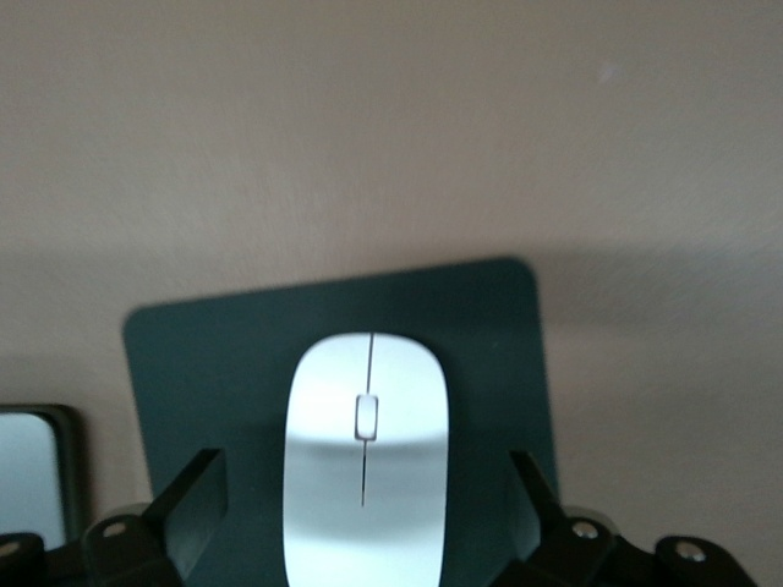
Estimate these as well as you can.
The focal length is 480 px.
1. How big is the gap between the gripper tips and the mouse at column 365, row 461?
0.6 centimeters.
